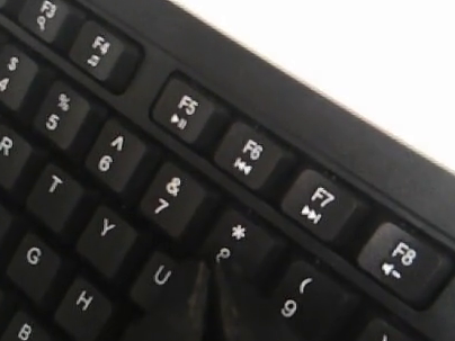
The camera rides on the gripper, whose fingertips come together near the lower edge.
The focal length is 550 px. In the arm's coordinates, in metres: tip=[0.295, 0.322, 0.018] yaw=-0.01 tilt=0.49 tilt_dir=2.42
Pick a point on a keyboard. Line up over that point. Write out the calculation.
Keyboard: at (61, 140)
Going straight down, the gripper lands at: (224, 318)
Gap right in the picture ≈ -0.047 m
Gap up in the picture ≈ 0.041 m
Picture right, in the arm's axes = (cos(yaw), sin(yaw)) = (cos(-0.01), sin(-0.01)) = (1.000, -0.010)
Picture up, in the arm's axes = (-sin(yaw), cos(yaw)) = (0.010, 1.000)
Move = gap right × picture right + gap up × picture up = -0.047 × (1.000, -0.010) + 0.041 × (0.010, 1.000) = (-0.047, 0.041) m
Goal = tip + move = (0.295, 0.322) + (-0.047, 0.041) = (0.248, 0.363) m
Length of the move = √((-0.047)² + 0.041²) = 0.062 m
Lined up already (within 0.02 m)? 0.062 ≥ 0.02, so no
